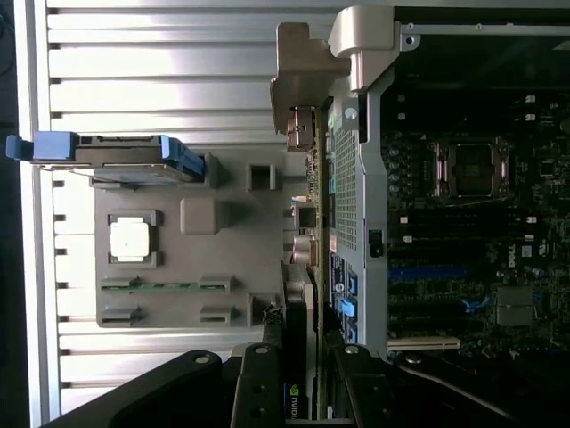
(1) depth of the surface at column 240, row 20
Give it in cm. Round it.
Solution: It's roughly 41 centimeters from the lens.
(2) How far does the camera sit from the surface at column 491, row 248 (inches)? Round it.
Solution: About 16 inches.
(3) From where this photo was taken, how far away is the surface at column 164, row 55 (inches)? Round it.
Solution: That's 16 inches.
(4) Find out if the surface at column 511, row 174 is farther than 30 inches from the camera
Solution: No
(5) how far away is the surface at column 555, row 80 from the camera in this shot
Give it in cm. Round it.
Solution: The surface at column 555, row 80 sits about 37 centimeters away.
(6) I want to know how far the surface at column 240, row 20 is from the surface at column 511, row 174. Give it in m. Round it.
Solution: My estimate is 0.37 meters.
